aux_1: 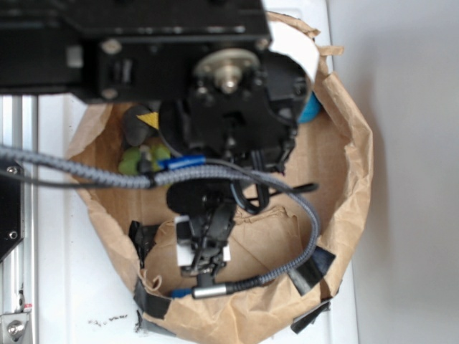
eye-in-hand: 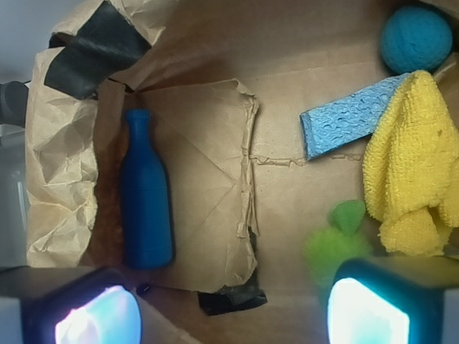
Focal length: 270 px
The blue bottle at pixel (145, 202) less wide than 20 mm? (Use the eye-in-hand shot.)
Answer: No.
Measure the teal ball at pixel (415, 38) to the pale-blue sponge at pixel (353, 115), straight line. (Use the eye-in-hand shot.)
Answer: About 54 mm.
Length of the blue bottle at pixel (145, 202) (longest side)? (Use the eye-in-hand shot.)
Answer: About 110 mm.
